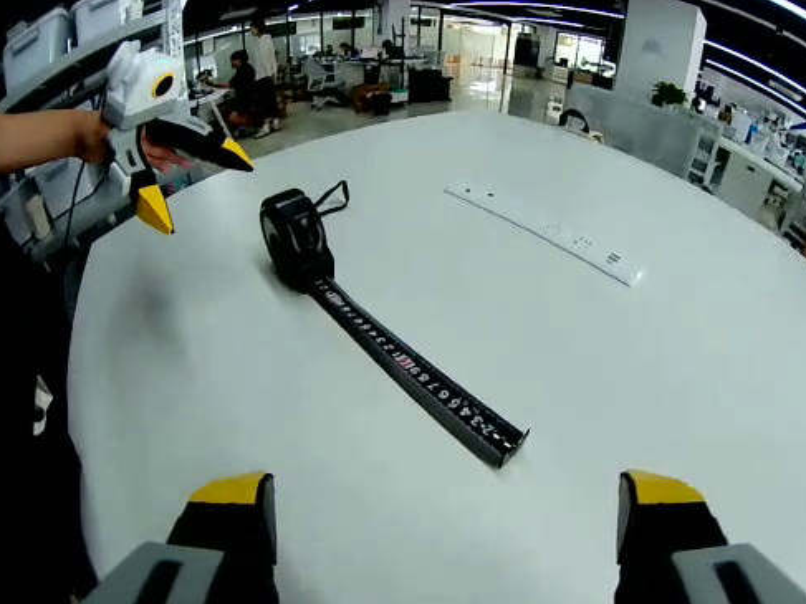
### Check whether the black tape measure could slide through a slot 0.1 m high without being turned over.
Yes

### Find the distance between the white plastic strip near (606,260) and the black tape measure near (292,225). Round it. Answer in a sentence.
The vector from the white plastic strip near (606,260) to the black tape measure near (292,225) has a length of 0.34 m.

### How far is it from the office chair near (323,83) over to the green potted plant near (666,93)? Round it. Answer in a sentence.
The distance separating the office chair near (323,83) and the green potted plant near (666,93) is roughly 4.40 m.

